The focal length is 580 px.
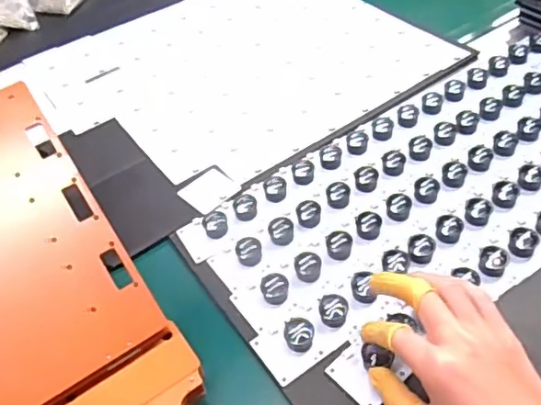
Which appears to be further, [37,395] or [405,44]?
[405,44]

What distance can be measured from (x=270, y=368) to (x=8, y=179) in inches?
9.55

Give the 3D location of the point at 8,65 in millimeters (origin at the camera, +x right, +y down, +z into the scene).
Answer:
(-336, -176, 726)

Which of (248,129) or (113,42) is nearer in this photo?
(248,129)

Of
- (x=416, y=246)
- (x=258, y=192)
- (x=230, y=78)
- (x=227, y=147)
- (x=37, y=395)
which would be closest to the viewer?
(x=37, y=395)

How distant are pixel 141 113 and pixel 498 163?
38.4 cm

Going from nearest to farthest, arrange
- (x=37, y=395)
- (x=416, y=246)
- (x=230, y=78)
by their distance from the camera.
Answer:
(x=37, y=395), (x=416, y=246), (x=230, y=78)

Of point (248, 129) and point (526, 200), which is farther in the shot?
point (248, 129)

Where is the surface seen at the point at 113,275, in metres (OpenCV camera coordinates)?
(-0.115, 0.053, 0.423)

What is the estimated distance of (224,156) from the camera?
595 mm

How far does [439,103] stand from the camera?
1.990 ft

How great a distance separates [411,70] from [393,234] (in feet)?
0.814

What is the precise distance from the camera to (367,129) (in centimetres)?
59.2

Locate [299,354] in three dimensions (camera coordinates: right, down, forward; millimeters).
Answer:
(21, 113, 442)

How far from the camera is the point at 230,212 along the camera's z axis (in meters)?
0.533

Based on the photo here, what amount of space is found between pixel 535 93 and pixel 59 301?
1.649 ft

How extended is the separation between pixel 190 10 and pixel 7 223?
0.471 metres

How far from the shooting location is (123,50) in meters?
0.730

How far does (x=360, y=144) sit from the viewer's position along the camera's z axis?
57.8cm

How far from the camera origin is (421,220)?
20.24 inches

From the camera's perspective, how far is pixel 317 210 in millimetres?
519

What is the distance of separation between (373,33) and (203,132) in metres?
0.265

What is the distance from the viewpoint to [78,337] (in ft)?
1.328
